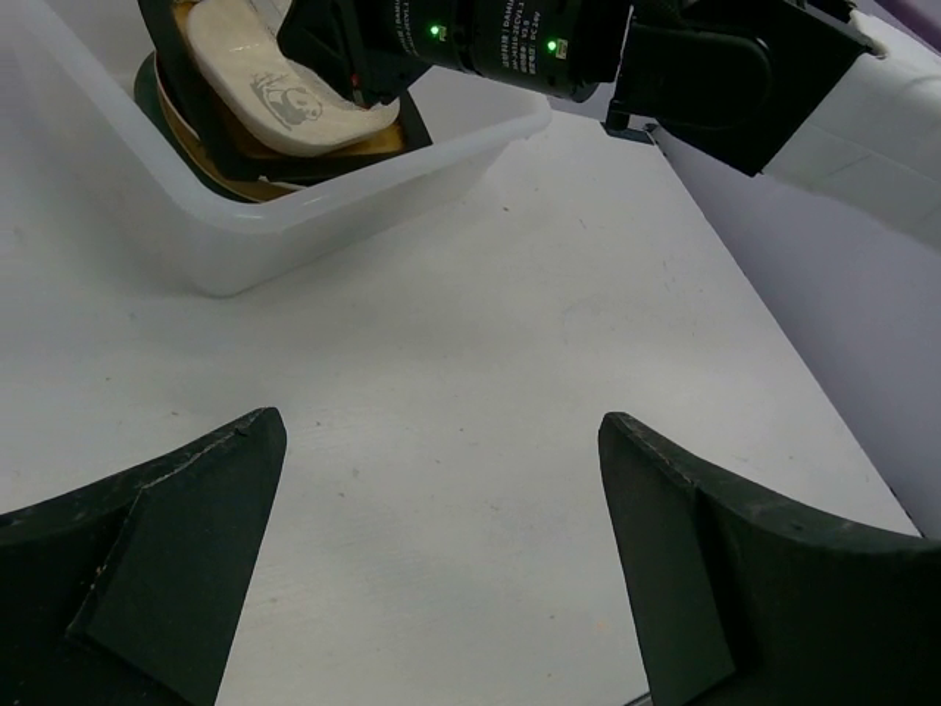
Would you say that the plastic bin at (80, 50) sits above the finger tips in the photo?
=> yes
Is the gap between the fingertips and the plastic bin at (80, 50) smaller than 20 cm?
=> no
